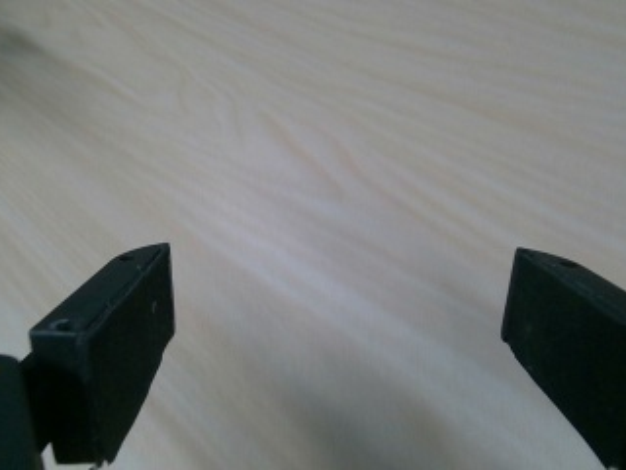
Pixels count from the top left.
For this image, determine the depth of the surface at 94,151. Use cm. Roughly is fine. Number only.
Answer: 20
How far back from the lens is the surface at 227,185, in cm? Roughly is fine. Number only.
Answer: 19
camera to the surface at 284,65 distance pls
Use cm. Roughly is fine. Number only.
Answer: 24
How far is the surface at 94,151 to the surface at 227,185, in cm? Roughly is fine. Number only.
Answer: 7
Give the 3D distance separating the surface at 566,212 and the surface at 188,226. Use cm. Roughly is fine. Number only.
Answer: 15
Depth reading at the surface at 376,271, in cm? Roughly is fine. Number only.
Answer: 16
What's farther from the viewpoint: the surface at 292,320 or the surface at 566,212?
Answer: surface at 566,212
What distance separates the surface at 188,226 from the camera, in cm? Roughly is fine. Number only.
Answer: 18
